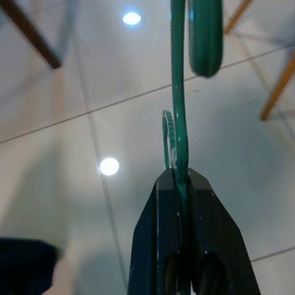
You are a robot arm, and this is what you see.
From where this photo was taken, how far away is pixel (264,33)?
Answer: ~35.2in
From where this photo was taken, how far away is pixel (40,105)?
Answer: ~34.9in
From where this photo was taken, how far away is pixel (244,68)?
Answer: ~34.0in
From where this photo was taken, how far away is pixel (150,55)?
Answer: ~36.0in
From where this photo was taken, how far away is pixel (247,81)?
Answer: ~33.3in
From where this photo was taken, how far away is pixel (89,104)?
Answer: ~34.2in
